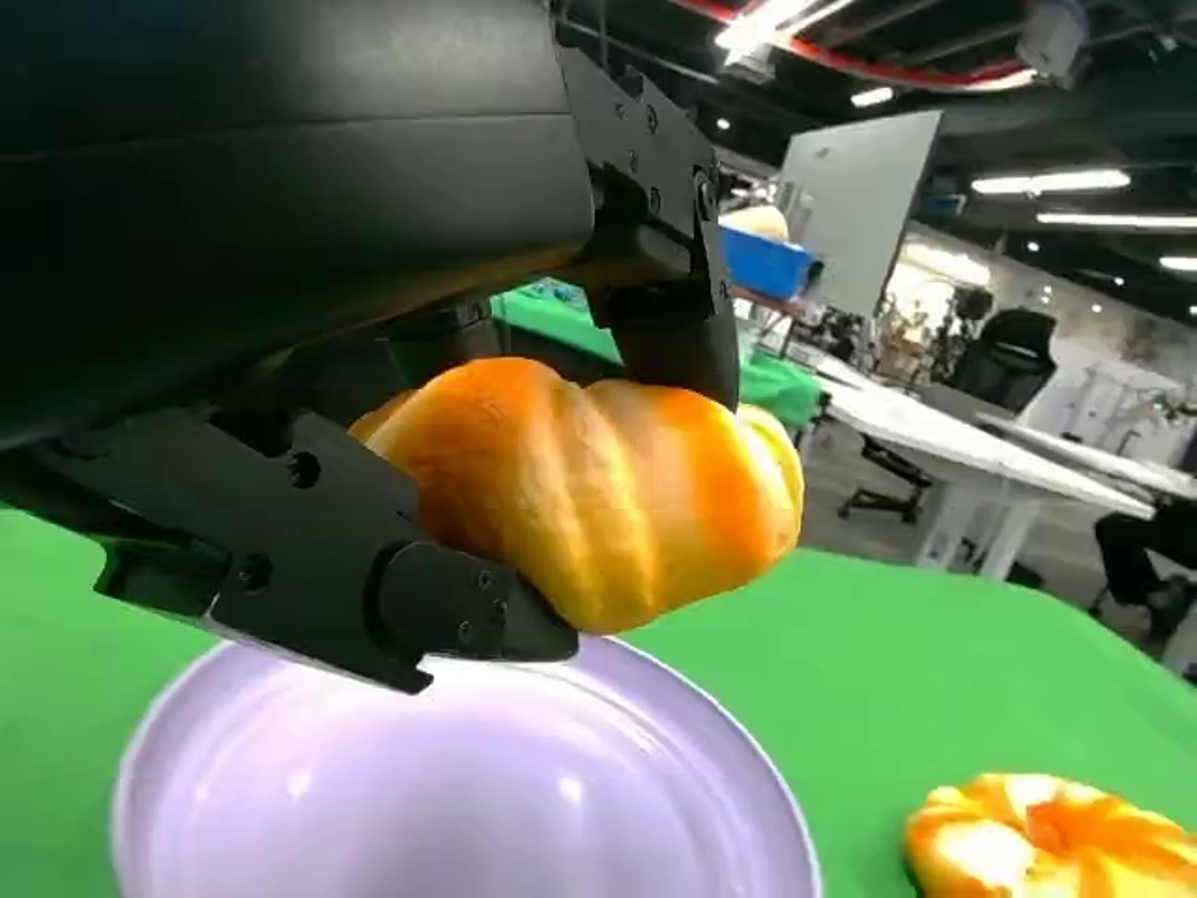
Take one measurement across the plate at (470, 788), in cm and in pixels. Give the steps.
Physical span ≈ 19.2 cm
Edges: (120, 767), (775, 767)
Span in the image = 775 - 120 = 655 px
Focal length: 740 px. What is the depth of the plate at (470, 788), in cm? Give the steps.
Distance = focal length · physical span / span in the image = 740 · 19.2 / 655 = 21.7 cm
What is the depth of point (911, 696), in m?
0.40
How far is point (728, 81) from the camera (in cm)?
544.9
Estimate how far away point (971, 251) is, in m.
5.31
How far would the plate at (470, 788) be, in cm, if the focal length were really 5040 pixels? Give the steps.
Distance = focal length · physical span / span in the image = 5040 · 19.2 / 655 = 147.7 cm
